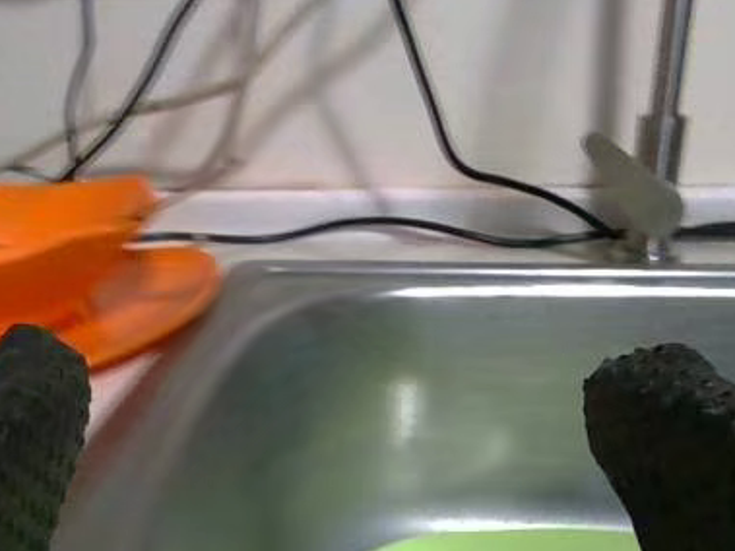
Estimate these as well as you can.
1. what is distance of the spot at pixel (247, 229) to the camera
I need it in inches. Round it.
22 in
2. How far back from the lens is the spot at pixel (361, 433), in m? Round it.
0.44 m
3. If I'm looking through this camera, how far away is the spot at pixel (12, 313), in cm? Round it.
34 cm
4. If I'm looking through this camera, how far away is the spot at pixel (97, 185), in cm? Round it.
44 cm
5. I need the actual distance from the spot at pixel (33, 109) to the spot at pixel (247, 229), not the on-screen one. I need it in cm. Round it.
18 cm
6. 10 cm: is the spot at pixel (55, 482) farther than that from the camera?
no
